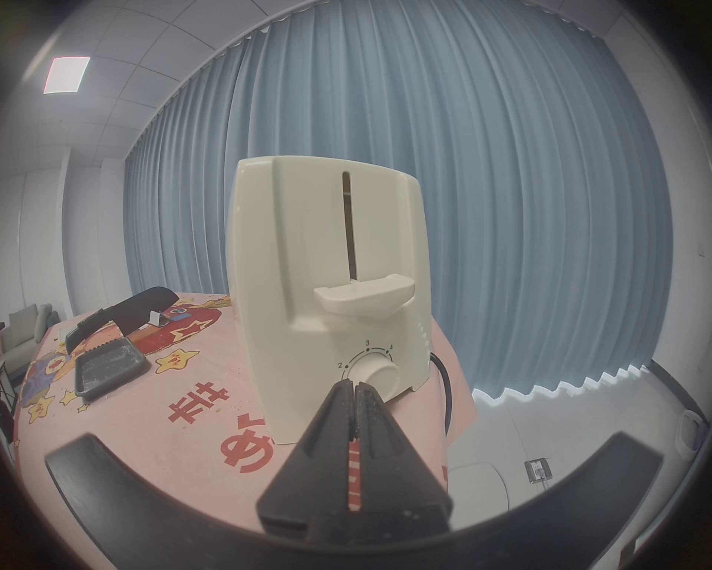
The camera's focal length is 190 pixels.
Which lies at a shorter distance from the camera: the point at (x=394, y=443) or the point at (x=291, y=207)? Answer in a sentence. The point at (x=394, y=443) is nearer.
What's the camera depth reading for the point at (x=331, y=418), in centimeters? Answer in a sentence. That's 6.2 centimetres.
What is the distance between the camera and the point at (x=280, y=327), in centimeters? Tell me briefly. Depth: 8.5 centimetres.
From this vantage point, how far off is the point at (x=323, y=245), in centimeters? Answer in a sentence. I'd say 9.2 centimetres.
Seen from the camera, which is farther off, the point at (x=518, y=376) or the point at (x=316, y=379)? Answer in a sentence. That would be the point at (x=518, y=376).
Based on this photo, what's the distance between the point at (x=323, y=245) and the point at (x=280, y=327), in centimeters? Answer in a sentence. That's roughly 4.4 centimetres.
